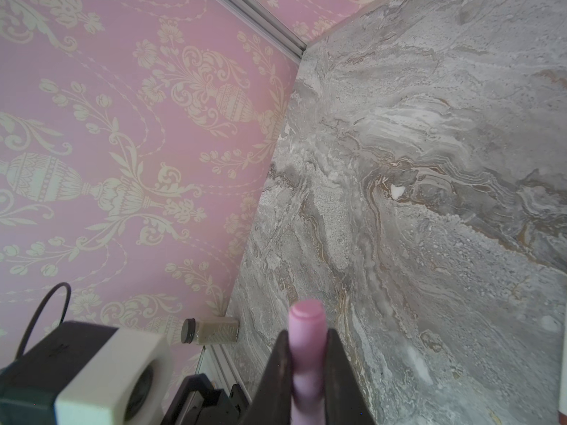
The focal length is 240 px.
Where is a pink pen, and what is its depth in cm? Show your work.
Pixel: (307, 313)
Edge pixels: (293, 363), (323, 363)
Size in the image = 323 - 293 = 30 px
Real size ≈ 1.0 cm
Depth = focal length · real size / size in the image = 240 · 1.0 / 30 = 8.0 cm
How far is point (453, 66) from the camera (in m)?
0.295
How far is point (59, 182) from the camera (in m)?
0.457
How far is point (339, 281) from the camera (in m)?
0.351
